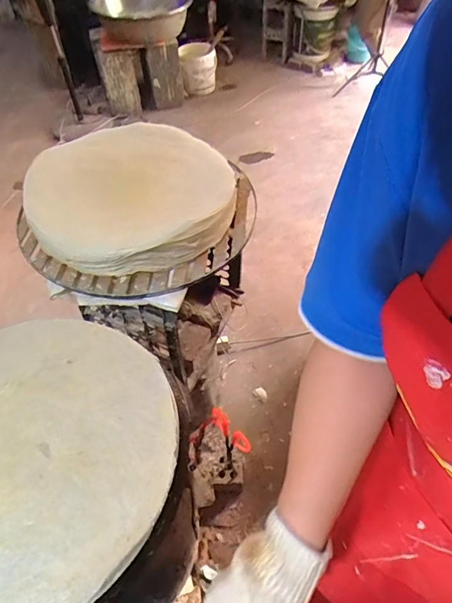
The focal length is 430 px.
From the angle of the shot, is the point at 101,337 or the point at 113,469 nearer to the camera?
the point at 113,469

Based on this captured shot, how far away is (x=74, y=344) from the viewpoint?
1.963ft

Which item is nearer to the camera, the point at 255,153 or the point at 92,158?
the point at 92,158

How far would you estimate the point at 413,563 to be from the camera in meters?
0.44

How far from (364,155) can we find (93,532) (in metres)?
0.44

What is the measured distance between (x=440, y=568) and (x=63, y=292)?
67.8cm

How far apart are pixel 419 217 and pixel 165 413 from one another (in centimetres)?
38.9

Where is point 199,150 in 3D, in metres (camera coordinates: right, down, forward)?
(-0.056, -0.325, 0.925)

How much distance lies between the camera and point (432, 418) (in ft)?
0.93

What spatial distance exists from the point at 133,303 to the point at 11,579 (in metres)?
0.43

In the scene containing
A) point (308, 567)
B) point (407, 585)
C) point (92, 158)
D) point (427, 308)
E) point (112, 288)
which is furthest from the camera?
point (92, 158)

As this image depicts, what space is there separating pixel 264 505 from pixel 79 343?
94.9 cm

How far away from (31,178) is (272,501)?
1113 mm

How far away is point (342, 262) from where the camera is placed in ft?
1.15

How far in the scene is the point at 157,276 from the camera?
75.1 centimetres

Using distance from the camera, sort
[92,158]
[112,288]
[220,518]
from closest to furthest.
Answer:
[112,288] < [92,158] < [220,518]

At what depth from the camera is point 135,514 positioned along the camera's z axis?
45.4 cm

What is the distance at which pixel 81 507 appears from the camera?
1.524 ft

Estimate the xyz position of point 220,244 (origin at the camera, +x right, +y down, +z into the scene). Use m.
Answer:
(-0.010, -0.107, 0.805)

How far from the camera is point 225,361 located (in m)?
1.62

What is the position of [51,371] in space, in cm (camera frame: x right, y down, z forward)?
(-23.4, 9.4, 57.5)

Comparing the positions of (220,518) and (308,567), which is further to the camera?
(220,518)

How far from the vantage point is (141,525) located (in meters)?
0.45
